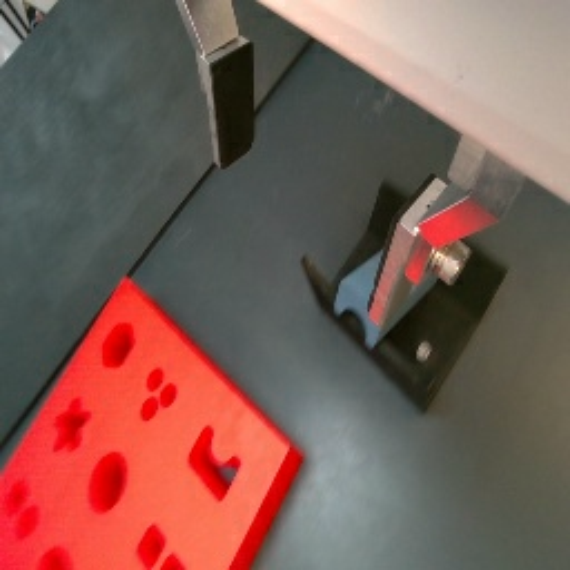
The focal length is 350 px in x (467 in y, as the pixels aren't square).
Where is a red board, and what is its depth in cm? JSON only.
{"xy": [143, 455], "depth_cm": 29.7}
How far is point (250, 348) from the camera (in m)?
0.35
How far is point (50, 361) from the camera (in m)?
0.41
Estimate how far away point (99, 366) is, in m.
0.34
